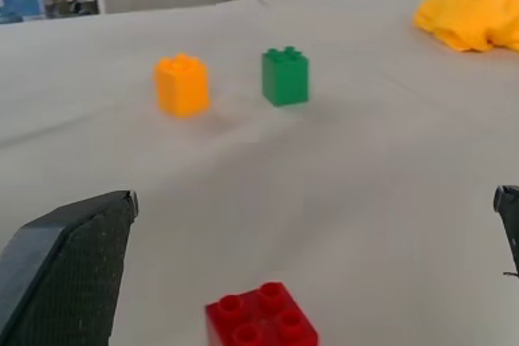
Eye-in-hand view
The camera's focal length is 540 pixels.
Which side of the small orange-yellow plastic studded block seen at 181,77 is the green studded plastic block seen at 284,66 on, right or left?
right
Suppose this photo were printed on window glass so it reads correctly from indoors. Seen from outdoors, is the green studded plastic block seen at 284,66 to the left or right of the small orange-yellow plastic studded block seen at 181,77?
left
